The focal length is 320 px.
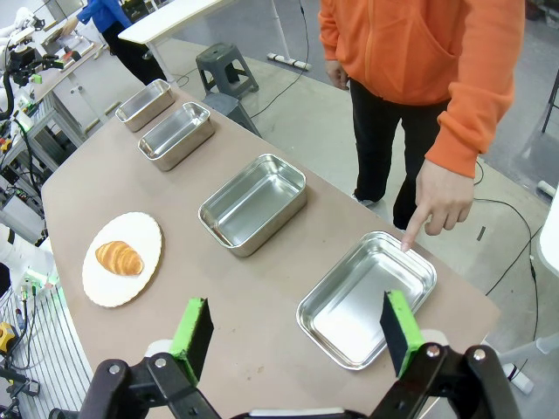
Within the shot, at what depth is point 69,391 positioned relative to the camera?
0.623 m

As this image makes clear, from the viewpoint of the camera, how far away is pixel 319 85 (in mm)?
2181

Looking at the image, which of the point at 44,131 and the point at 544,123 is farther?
the point at 44,131

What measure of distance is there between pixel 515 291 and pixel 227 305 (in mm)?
1280

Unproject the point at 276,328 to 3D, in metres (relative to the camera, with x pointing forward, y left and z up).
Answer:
(0.465, 0.005, -0.173)

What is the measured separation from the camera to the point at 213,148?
0.722 m

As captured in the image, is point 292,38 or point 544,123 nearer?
point 544,123

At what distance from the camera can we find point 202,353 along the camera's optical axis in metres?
0.117

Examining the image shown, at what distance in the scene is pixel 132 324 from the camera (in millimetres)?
529

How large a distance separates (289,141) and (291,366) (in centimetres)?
167.5

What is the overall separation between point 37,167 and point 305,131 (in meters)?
2.307

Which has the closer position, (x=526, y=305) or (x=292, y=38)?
(x=526, y=305)

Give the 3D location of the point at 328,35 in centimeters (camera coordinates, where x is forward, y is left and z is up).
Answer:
(70.8, -12.5, 46.3)

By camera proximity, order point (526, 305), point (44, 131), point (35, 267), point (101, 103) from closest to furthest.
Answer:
1. point (35, 267)
2. point (526, 305)
3. point (44, 131)
4. point (101, 103)

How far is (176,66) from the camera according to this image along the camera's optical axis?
2.961 meters

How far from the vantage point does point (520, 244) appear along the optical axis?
1183 mm

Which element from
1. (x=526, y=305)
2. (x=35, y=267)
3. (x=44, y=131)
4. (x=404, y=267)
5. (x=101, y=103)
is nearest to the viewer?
(x=404, y=267)

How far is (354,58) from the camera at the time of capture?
667 mm

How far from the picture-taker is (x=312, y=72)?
2.277 m

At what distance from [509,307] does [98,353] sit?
1460 millimetres

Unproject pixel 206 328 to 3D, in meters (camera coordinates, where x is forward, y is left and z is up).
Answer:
(0.128, 0.032, -0.048)

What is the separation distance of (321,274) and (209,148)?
1.377ft

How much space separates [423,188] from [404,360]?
354mm
